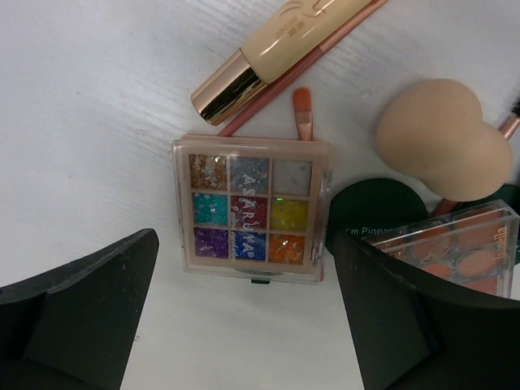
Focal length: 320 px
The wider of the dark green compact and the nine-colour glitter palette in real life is the nine-colour glitter palette.
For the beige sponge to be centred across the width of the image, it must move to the left.
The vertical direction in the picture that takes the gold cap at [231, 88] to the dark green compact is down.
